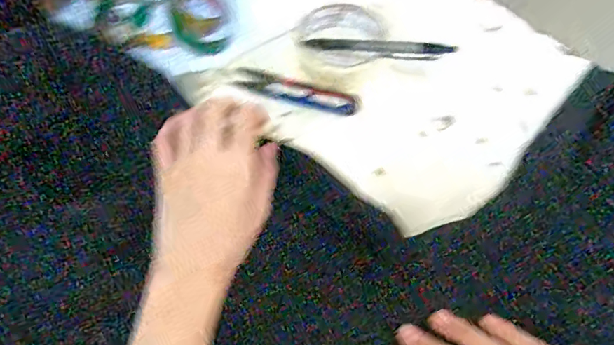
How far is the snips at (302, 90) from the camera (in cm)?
44.5
